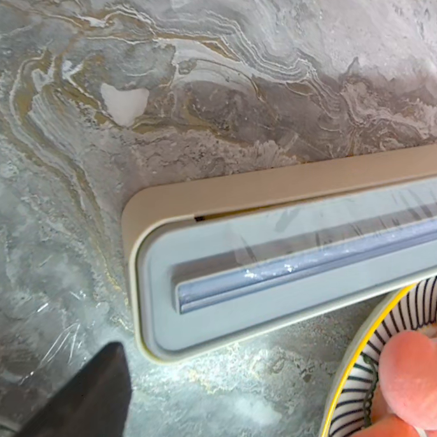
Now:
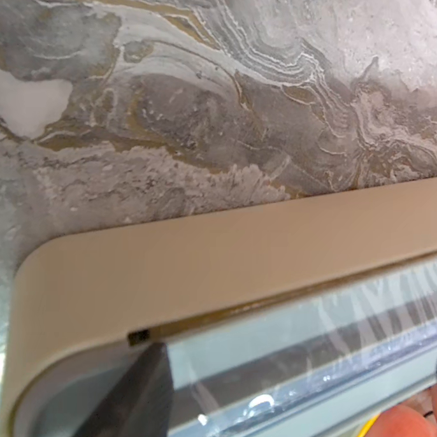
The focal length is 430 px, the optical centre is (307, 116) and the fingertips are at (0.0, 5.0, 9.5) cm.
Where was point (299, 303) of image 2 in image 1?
[300, 206]
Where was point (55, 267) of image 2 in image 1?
[145, 199]
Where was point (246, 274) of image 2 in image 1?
[265, 196]
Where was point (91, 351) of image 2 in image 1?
[174, 223]
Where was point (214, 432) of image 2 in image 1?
[252, 276]
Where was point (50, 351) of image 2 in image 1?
[155, 226]
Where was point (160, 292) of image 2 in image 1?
[212, 201]
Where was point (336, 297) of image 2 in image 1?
[325, 205]
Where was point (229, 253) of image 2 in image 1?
[255, 190]
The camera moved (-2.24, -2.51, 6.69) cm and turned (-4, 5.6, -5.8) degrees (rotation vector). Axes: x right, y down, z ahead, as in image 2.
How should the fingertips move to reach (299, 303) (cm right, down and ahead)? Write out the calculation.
In image 1: (300, 206)
Lens distortion: small
Corrected for the turn = (300, 206) rotated by (4, -5.6, 5.8) degrees = (251, 172)
Parallax in y = 172 − 303 = -131 px
Pixels from centre = 172 − 116 = 56 px
Depth = (focal length × move down − pixels from centre × move ahead) ÷ parallax = (430 × (-2.51) − 56 × 6.69) ÷ (-131) = (-1079.3 − 374.64) ÷ (-131) = -1453.94 ÷ (-131) = 11.1 cm
Right of the camera ≈ -0.2 cm
Down from the camera ≈ 4.5 cm
From the fingertips = (right, down, depth) − fingertips = (-0.2, 4.5, 11.1) − (0.0, 5.0, 9.5) = (-0.2, -0.5, 1.6) cm
If I closed now, would that point be between the fingertips? no
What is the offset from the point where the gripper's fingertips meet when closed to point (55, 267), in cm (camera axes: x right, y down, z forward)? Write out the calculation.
In image 1: (145, 199)
Lens distortion: small
Corrected for the turn = (145, 199) rotated by (4, -5.6, 5.8) degrees = (91, 152)
Parallax in y = 152 − 267 = -115 px
Pixels from centre = 152 − 116 = 36 px
Depth = (focal length × move down − pixels from centre × move ahead) ÷ parallax = (430 × (-2.51) − 36 × 6.69) ÷ (-115) = (-1079.3 − 240.84) ÷ (-115) = -1320.14 ÷ (-115) = 11.5 cm
Right of the camera ≈ -6.8 cm
Down from the camera ≈ 3.8 cm
From the fingertips = (right, down, depth) − fingertips = (-6.8, 3.8, 11.5) − (0.0, 5.0, 9.5) = (-6.8, -1.2, 2.0) cm
If I closed now, would that point be between the fingertips? no
